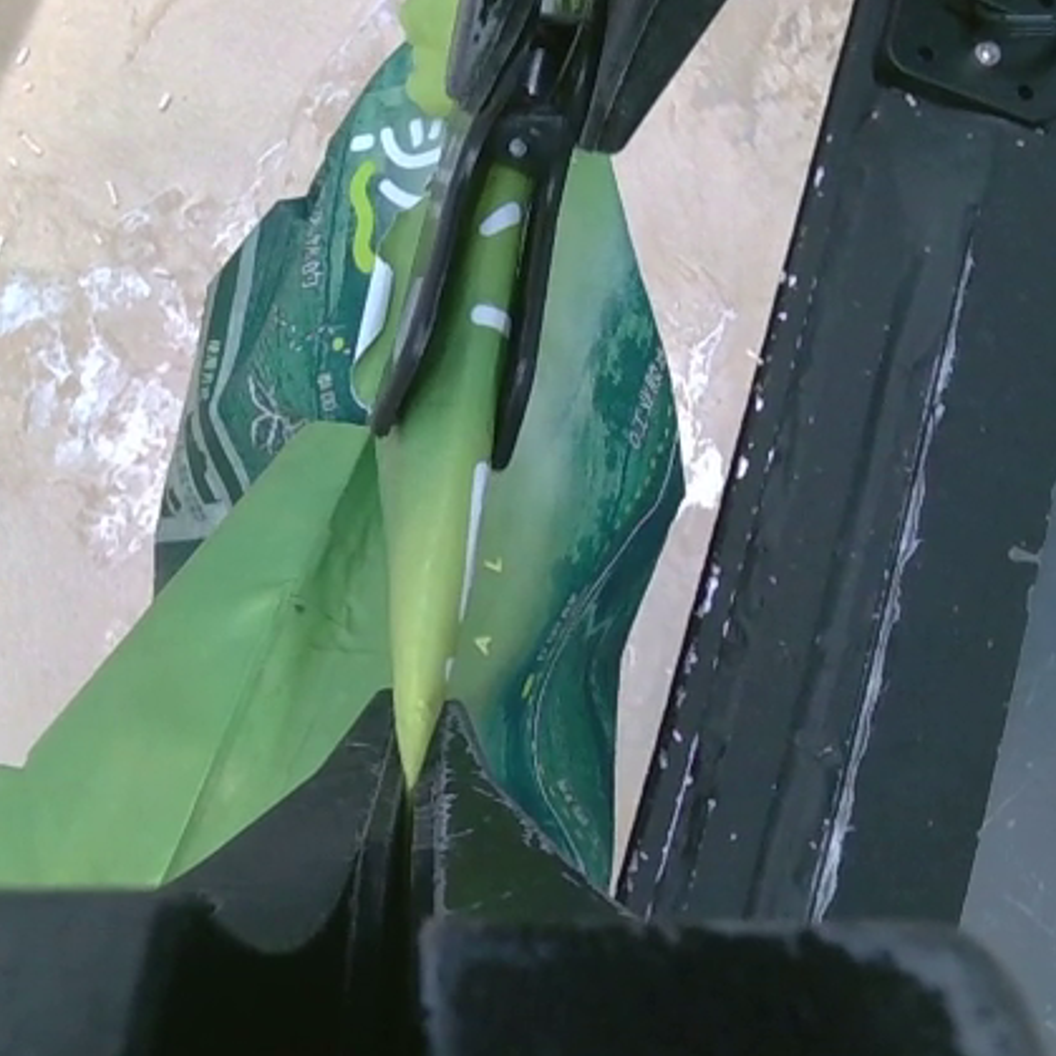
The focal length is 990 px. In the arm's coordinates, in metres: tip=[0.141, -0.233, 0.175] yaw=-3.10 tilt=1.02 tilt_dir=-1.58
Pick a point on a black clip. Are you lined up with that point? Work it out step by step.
Black clip: at (533, 94)
Spot straight below the gripper: (393, 738)
Offset right in the image ≈ 0.011 m
Offset up in the image ≈ 0.080 m
Image right, in the arm's axes = (cos(yaw), sin(yaw)) = (cos(-3.10), sin(-3.10)) = (-0.999, -0.042)
Image up, in the arm's axes = (-sin(yaw), cos(yaw)) = (0.042, -0.999)
Move = offset right * image right + offset up * image up = 0.011 * (-0.999, -0.042) + 0.080 * (0.042, -0.999) = (-0.008, -0.080) m
New position = tip + move = (0.141, -0.233) + (-0.008, -0.080) = (0.133, -0.313) m
Distance to move = sqrt((-0.008)^2 + (-0.080)^2) = 0.080 m
Lined up (within 0.02 m)? 0.080 >= 0.02, so no
